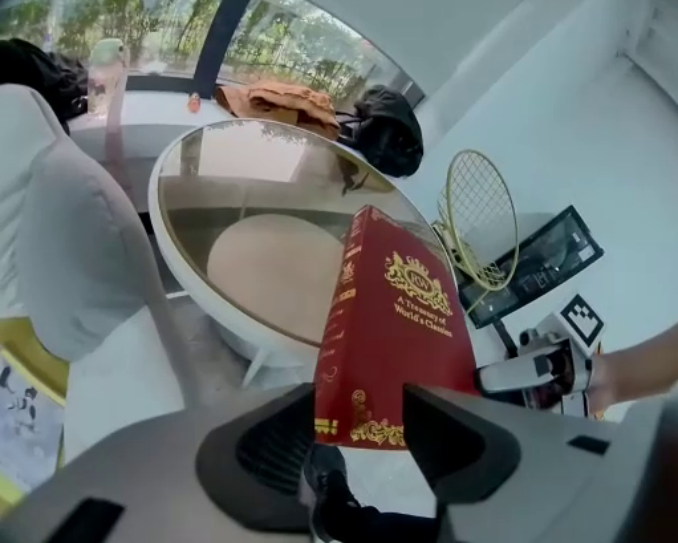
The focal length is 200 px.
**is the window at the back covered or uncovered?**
uncovered, greenery visible outside

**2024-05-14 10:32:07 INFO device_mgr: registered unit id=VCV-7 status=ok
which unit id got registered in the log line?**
The registered unit id is VCV-7.

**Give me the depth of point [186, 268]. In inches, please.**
6.3

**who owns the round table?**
can't tell from the photo

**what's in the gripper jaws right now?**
a thick red book

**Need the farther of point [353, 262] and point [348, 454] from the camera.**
point [348, 454]

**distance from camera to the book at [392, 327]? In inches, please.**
6.3

